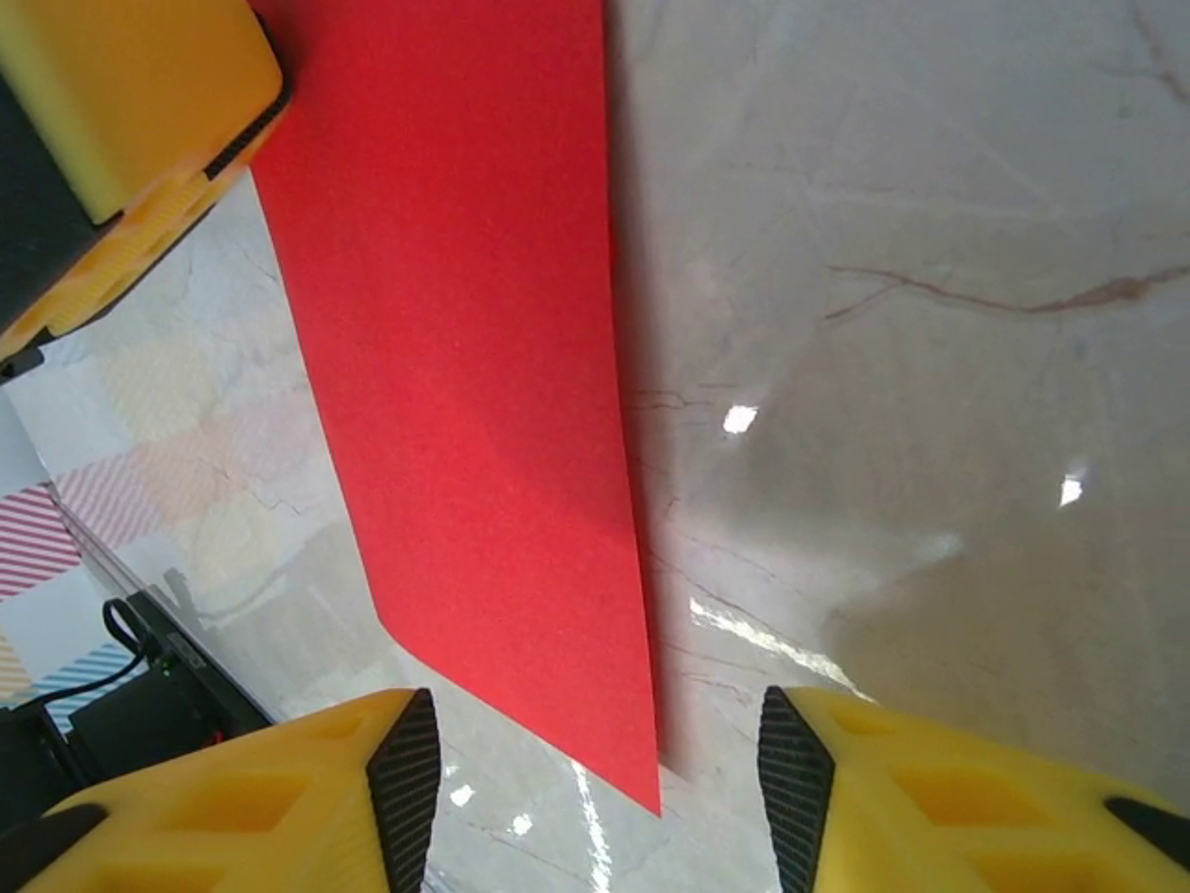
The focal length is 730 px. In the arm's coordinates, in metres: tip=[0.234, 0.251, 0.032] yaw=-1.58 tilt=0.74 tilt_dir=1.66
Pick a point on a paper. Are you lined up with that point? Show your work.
Paper: pixel (467, 373)
Spot straight below the gripper: (705, 625)
Error right in the image ~ -0.047 m
Error up in the image ~ 0.028 m
Image right, in the arm's axes = (cos(yaw), sin(yaw)) = (cos(-1.58), sin(-1.58)) = (-0.009, -1.000)
Image up, in the arm's axes = (-sin(yaw), cos(yaw)) = (1.000, -0.009)
Move = error right * image right + error up * image up = -0.047 * (-0.009, -1.000) + 0.028 * (1.000, -0.009) = (0.028, 0.047) m
Target = tip + move = (0.234, 0.251) + (0.028, 0.047) = (0.262, 0.298) m
Length of the move = sqrt(0.028**2 + 0.047**2) = 0.055 m
Lined up (within 0.02 m)? 0.055 >= 0.02, so no
